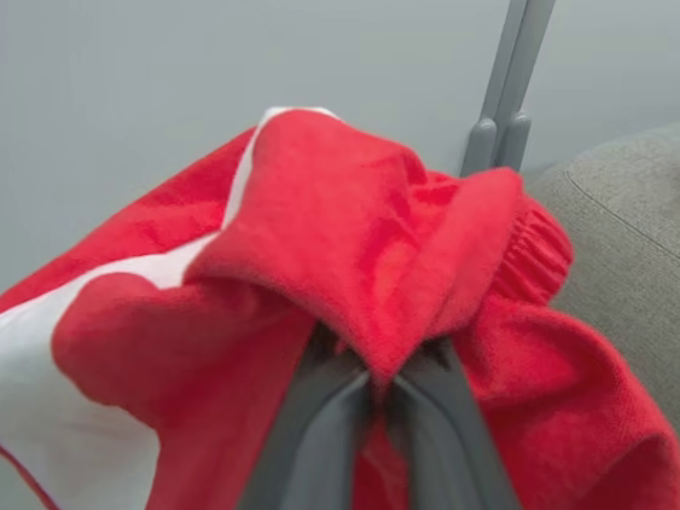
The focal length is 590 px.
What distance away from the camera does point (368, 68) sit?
0.624 m

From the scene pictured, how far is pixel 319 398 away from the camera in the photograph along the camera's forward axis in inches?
2.97

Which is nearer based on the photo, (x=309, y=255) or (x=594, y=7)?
(x=309, y=255)

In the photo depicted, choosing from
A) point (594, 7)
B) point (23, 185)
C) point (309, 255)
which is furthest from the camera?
point (594, 7)

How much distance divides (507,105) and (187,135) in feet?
1.404

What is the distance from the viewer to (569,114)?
848 mm

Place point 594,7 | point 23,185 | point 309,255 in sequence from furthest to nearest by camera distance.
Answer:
point 594,7
point 23,185
point 309,255

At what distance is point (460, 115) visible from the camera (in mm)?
739

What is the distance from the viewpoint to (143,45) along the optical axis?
0.493m

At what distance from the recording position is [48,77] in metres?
0.471

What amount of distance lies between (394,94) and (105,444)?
595 millimetres

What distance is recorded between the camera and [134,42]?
0.488 metres

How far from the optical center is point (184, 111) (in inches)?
21.50

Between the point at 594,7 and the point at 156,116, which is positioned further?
the point at 594,7

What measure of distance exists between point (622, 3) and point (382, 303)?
84.3cm

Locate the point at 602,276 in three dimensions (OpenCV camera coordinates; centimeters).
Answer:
(19.5, 1.6, 43.1)

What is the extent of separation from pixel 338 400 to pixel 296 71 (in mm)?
545

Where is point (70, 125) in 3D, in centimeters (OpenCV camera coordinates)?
(-22.5, -11.0, 50.1)

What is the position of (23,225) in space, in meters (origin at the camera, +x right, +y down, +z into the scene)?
(-0.281, -0.027, 0.534)

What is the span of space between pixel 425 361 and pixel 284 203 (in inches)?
1.42

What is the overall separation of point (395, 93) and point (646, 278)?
358 mm

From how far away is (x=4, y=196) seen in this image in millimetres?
509
